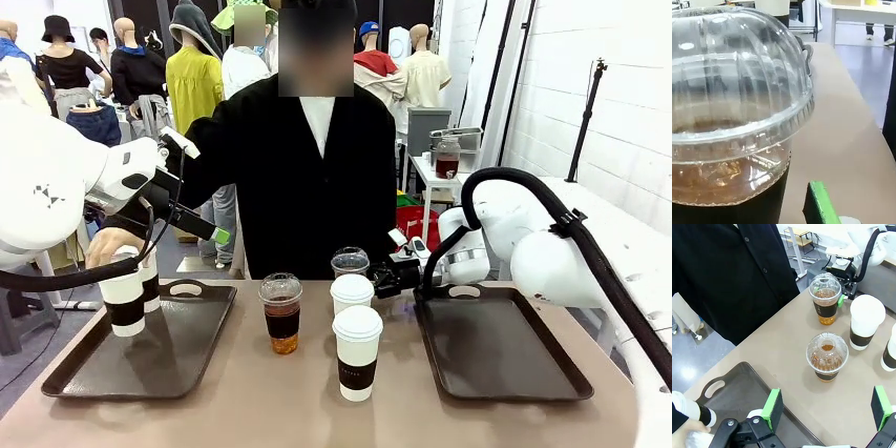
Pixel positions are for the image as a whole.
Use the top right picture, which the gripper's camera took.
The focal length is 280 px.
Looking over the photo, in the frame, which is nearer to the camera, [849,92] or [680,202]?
[680,202]

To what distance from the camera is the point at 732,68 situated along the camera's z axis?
0.085 meters

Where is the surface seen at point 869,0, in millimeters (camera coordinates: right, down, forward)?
(570, -705, 1634)

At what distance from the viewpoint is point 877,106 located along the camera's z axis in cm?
231.2

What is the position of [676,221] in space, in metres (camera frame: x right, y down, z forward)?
(-0.045, 0.048, 0.108)

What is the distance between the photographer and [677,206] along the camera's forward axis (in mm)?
102

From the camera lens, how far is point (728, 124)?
85mm

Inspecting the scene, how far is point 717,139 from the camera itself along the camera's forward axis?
83 mm

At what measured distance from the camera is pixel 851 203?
0.806 feet

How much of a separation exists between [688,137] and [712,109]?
12mm

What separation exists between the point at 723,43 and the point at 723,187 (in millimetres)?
53

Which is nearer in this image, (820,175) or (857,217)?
(857,217)

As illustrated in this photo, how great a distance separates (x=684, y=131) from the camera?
8.2cm

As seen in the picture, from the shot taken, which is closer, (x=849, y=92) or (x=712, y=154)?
(x=712, y=154)

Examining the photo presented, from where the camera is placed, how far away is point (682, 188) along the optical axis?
9.6 centimetres

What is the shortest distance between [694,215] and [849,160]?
227 mm

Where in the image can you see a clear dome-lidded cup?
(710, 120)

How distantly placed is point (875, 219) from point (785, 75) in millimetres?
188
